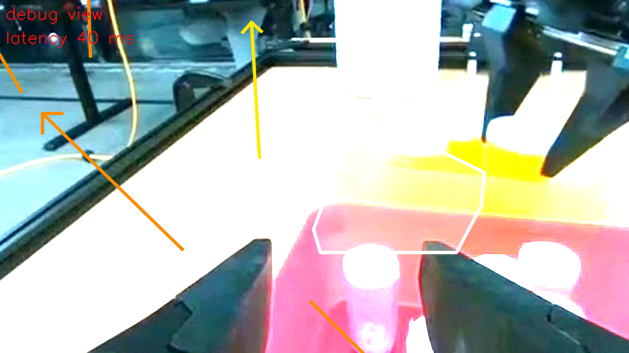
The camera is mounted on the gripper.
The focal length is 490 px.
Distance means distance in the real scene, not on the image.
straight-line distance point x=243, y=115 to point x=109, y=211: 22.9 cm
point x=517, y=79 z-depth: 32.7 cm
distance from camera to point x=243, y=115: 61.3 cm
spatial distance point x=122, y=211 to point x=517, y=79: 33.7 cm
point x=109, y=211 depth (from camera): 43.4 cm
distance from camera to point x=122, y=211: 43.2 cm
